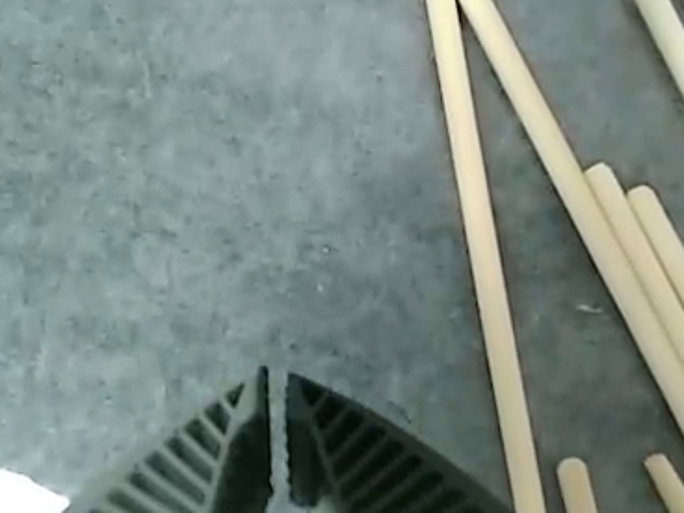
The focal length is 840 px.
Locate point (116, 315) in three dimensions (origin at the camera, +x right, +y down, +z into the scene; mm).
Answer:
(-44, 11, 164)

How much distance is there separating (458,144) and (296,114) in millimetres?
33

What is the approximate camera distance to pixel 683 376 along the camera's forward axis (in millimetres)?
168

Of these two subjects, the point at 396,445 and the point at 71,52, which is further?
the point at 71,52

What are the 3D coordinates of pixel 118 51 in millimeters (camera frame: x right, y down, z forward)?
(-44, -40, 165)

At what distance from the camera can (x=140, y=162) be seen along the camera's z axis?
16.5 cm

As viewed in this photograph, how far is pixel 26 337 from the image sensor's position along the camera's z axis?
0.532 ft

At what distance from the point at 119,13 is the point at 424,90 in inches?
2.45

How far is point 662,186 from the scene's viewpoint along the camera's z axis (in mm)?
173

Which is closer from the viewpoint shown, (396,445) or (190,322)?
(396,445)

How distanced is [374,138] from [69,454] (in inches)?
3.39

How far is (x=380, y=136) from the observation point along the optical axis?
6.64 inches

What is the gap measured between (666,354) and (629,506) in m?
0.032

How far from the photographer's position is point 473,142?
0.168 meters

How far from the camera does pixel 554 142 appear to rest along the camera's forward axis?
169 mm

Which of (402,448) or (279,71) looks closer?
(402,448)

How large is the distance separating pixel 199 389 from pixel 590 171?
89 millimetres

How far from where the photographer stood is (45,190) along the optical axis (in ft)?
0.536

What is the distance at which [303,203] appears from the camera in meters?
0.167

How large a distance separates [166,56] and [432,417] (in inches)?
3.50

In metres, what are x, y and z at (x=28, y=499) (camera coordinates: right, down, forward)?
(-0.060, 0.047, 0.161)
